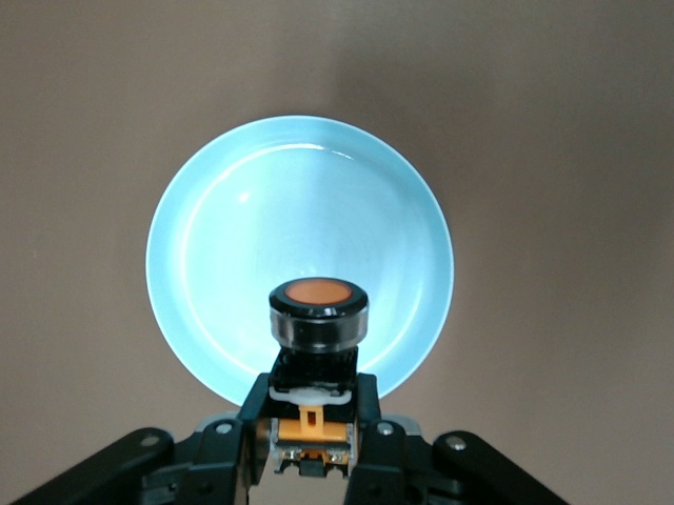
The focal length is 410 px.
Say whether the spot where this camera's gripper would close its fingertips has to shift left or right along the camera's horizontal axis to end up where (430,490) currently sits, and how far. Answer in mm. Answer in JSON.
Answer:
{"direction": "right", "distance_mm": 34}

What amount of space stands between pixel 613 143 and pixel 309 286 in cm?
22.0

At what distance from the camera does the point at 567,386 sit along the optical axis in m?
0.272

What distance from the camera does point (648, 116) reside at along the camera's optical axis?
0.246m

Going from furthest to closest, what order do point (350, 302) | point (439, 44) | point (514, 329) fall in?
1. point (514, 329)
2. point (439, 44)
3. point (350, 302)

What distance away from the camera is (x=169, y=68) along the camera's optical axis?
0.813 ft

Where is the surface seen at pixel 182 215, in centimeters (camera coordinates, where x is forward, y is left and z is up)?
(25.0, 9.7, 2.6)

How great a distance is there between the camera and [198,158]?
238 millimetres

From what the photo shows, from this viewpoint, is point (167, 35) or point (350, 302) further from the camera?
point (167, 35)

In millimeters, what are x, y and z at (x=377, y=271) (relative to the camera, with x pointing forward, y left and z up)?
(259, -24, -9)

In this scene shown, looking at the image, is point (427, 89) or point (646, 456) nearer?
point (427, 89)

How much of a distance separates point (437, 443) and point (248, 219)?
183mm

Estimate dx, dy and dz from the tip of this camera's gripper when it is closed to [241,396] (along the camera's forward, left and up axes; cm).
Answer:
(9.5, 5.3, -2.7)

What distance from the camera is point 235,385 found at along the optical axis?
26.1 cm

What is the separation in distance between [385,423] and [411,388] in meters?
0.163

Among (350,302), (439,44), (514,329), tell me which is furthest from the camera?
(514,329)

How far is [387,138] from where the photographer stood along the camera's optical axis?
0.824 feet

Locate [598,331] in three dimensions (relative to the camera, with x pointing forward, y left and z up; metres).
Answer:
(0.266, -0.170, -0.049)

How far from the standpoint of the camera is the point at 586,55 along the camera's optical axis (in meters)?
0.242

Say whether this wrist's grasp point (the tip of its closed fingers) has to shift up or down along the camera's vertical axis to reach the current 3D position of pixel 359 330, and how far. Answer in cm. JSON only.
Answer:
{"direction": "up", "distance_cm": 3.8}

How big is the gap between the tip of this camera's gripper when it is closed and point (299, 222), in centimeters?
12.4

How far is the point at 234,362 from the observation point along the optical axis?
265 mm

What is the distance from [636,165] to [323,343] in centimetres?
24.0

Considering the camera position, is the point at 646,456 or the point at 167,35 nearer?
the point at 167,35

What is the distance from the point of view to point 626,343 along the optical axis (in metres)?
0.266

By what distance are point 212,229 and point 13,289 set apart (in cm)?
14.5

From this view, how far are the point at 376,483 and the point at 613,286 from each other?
0.800ft
